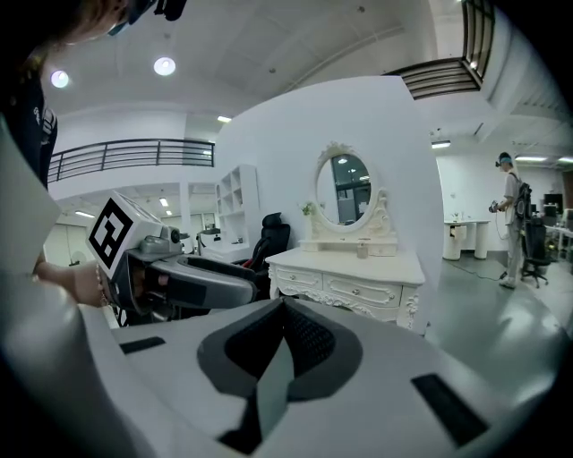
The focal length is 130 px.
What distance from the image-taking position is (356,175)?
2.956ft

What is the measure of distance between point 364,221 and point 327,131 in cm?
83.2

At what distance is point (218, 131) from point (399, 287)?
5.337m

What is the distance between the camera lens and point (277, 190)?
1.555m

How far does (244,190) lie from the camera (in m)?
1.714

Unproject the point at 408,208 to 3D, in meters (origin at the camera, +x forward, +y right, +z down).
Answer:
(0.684, 0.774, -0.140)

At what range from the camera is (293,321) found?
0.282ft

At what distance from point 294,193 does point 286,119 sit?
0.901 m

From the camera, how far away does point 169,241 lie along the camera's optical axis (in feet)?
0.434

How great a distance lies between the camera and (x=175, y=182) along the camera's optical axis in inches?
104.91

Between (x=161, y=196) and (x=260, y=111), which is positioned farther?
(x=161, y=196)

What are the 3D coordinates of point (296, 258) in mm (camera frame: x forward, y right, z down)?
(947, 73, 200)

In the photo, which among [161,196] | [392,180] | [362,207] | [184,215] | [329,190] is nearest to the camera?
[392,180]

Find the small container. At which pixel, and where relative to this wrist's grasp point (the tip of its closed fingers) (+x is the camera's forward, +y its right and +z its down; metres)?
(363, 250), offset (0.630, 0.465, 0.066)

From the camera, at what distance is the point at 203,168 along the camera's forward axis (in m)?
3.106

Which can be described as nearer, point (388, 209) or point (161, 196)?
point (388, 209)

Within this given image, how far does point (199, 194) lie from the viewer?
150.48 inches

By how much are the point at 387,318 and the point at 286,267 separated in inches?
24.98
